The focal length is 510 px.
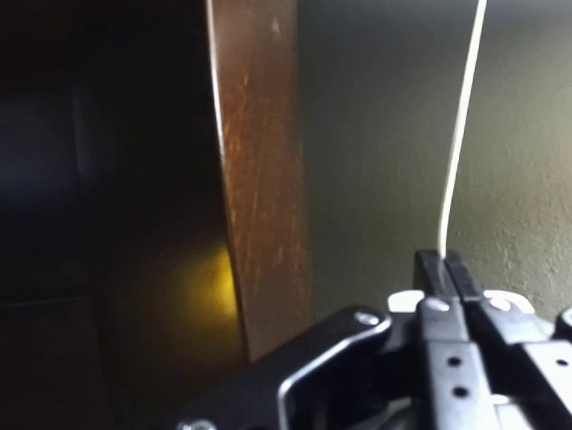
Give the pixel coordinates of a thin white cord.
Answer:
(466,104)

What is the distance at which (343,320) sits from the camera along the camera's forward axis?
0.117m

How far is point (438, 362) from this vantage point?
0.093 m

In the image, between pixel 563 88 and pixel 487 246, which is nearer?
pixel 487 246

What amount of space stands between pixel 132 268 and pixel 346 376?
114 millimetres

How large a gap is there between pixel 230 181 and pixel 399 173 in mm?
232

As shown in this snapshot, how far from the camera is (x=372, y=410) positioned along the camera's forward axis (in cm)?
11.9

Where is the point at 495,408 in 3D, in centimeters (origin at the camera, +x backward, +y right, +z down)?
(-8.1, 3.5, 3.3)

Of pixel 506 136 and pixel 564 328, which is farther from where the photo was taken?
pixel 506 136

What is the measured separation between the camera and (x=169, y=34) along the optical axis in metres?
0.189

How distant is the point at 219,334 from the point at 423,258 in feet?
0.241

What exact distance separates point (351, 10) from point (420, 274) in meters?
0.429

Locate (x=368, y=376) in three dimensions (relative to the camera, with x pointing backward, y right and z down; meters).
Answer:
(-0.119, 0.020, 0.039)

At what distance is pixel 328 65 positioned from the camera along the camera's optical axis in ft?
1.587

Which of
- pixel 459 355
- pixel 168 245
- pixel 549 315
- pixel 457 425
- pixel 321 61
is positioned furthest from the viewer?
pixel 321 61

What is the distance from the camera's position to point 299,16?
0.539 meters

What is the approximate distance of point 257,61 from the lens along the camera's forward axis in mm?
208

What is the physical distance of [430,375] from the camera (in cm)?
8.9
